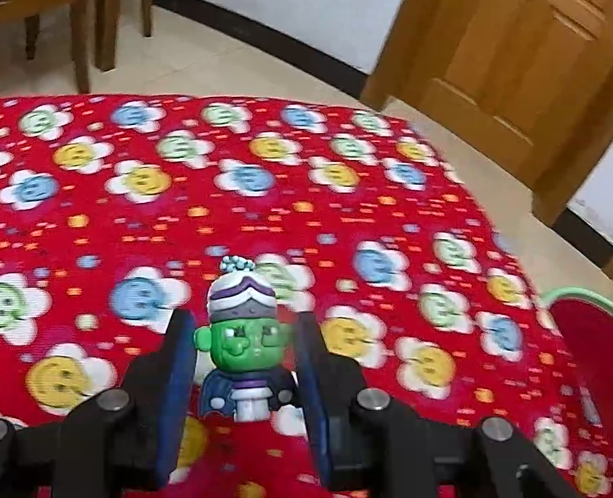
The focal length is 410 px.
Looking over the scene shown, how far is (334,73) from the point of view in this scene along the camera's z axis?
5.436 feet

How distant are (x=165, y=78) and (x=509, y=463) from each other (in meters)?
1.572

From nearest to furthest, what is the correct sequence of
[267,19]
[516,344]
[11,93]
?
[516,344] < [11,93] < [267,19]

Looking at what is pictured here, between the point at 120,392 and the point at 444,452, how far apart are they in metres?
0.064

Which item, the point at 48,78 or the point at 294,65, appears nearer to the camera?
the point at 48,78

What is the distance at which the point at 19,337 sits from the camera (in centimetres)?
15.8

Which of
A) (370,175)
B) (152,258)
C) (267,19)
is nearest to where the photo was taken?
(152,258)

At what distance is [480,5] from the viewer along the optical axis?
1387 mm

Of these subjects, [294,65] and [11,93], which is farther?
[294,65]

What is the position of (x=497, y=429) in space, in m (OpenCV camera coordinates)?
(0.038, 0.035, 0.068)

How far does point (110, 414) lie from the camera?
0.216ft

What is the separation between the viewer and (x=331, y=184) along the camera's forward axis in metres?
0.306

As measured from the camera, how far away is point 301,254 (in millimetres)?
250

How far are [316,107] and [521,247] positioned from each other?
1288mm

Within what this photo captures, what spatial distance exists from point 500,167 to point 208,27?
1550mm

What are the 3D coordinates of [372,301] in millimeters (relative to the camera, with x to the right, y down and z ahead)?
(39, 31, 243)

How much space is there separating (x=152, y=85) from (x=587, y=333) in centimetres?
144.6

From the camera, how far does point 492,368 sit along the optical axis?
9.35 inches

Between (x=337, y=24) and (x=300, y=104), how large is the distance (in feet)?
4.613

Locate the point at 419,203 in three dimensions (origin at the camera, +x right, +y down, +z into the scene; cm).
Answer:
(9.2, -3.6, 32.6)

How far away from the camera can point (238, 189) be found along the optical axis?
269 millimetres

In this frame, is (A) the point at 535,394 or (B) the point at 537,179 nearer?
(A) the point at 535,394

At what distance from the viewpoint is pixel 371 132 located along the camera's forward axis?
37.7 centimetres
